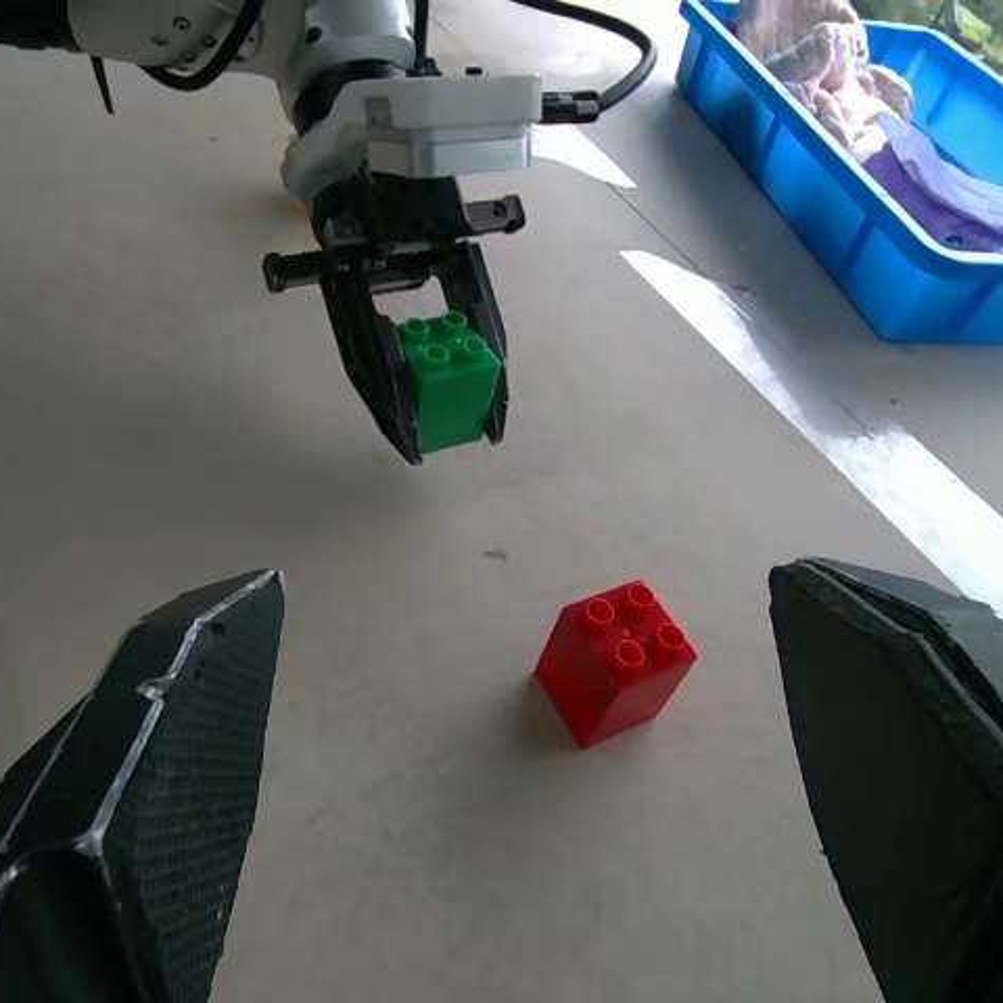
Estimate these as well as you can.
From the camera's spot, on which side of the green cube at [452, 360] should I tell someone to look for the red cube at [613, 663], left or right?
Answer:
right
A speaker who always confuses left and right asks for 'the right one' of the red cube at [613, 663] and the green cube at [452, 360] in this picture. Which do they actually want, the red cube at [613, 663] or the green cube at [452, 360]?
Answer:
the green cube
